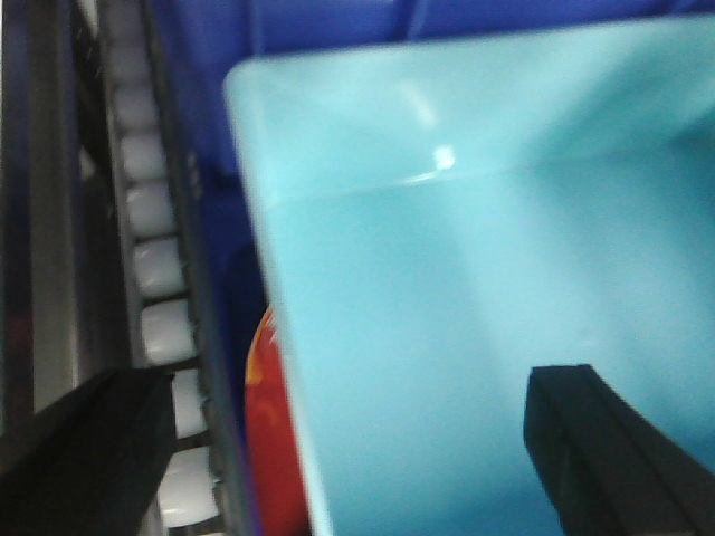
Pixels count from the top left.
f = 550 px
depth of the blue bin at pixel x=479, y=313 (cm) ... 29.9
point x=363, y=95 distance from lens (cm) ... 25.7
lens-to-point x=41, y=336 distance (cm) ... 28.0
distance from the blue bin at pixel x=479, y=313 to point x=150, y=361 (cm) ... 17.4
line length point x=41, y=336 to point x=552, y=251 (cm) ... 27.7
sensor-to-point x=552, y=251 distance (cm) ... 31.9
